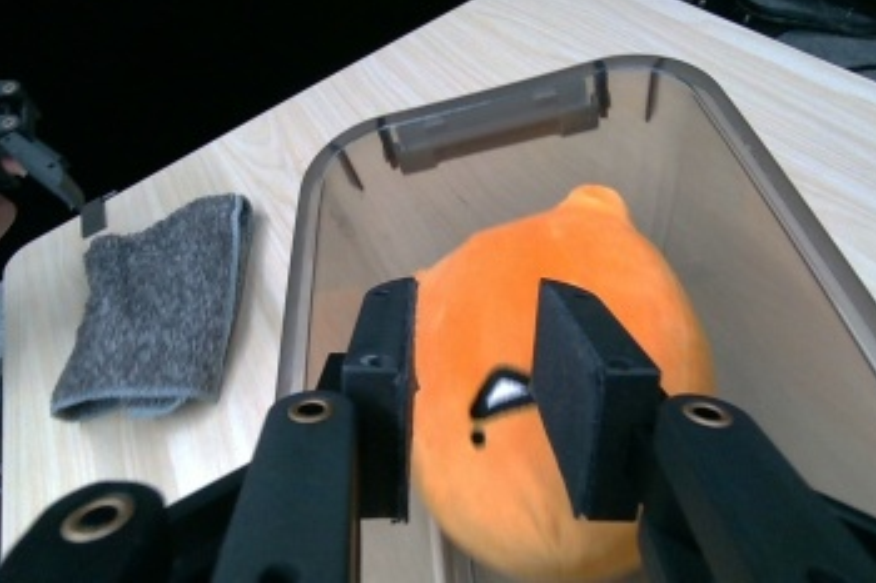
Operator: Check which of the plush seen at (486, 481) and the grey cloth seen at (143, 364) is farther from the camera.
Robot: The grey cloth is further away.
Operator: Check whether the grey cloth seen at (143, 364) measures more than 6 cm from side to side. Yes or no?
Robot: yes
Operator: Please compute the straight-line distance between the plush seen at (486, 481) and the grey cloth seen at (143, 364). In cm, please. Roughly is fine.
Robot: Straight line: 23 cm.
